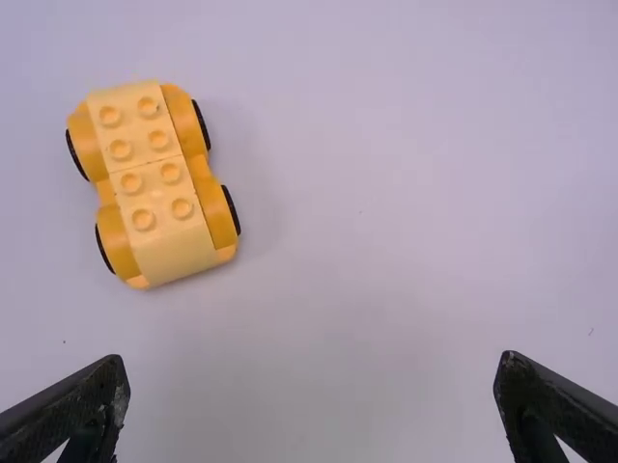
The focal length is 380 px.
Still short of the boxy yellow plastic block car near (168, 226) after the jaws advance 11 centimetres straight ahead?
no
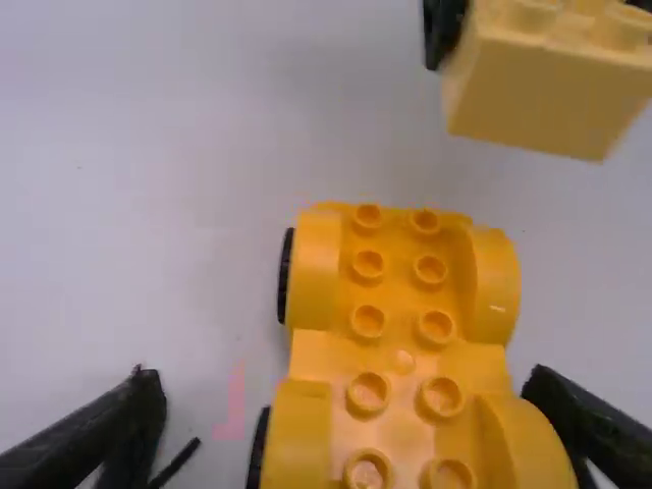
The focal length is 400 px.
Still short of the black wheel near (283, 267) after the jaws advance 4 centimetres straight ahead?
no
